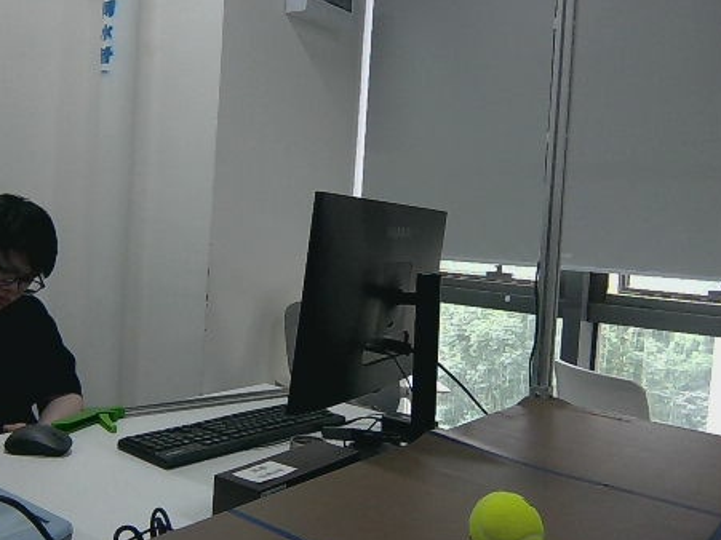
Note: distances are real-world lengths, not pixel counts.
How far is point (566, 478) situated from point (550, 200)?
22.70 inches

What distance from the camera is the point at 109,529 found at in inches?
36.58

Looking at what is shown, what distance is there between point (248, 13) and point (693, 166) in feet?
5.207

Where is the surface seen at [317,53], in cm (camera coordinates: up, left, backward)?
(84.2, 16.8, -286.4)

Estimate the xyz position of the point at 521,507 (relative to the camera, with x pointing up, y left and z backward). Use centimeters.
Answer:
(-21.6, -14.7, -68.6)

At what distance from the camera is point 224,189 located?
2.470m

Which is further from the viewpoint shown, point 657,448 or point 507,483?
point 657,448

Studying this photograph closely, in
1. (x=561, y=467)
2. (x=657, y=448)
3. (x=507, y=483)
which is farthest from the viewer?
(x=657, y=448)

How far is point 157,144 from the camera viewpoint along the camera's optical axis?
255.8cm

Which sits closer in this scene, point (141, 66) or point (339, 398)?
point (339, 398)

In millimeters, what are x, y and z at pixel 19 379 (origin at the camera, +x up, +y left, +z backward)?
(-250, 776, -1669)

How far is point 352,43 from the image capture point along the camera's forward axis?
3.051 metres

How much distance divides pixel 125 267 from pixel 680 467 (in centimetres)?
202.6

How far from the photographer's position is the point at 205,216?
2.437 meters

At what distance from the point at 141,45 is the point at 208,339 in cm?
108.3

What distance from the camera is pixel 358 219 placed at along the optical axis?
44.66 inches

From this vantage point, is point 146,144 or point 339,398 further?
point 146,144

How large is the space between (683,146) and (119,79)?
76.18 inches

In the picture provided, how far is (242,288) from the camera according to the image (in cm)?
255.9

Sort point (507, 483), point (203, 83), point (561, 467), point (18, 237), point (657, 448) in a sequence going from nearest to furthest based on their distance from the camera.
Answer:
point (507, 483) → point (561, 467) → point (657, 448) → point (18, 237) → point (203, 83)

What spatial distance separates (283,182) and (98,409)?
1.455 metres

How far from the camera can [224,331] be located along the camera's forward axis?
249.2 cm

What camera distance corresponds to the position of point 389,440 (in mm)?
1264
